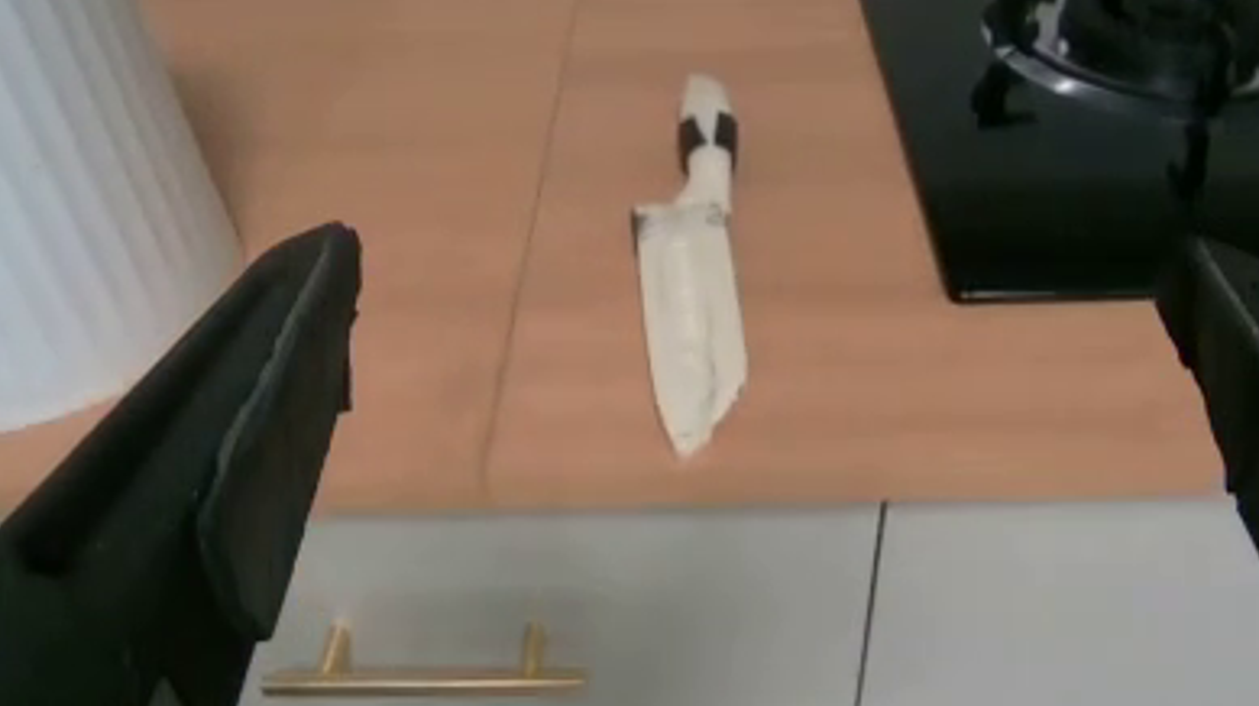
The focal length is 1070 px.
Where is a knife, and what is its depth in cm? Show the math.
Location: (681, 228)
Endpoints: (640, 267), (734, 263)
Apparent size = √((734 − 640)² + (267 − 263)²) = 94 px
Real size ≈ 4.2 cm
Depth = focal length × real size ÷ apparent size = 1070 × 4.2 ÷ 94 = 47.8 cm
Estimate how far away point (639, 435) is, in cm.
40.8
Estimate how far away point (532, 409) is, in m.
0.420
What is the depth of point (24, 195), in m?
0.376
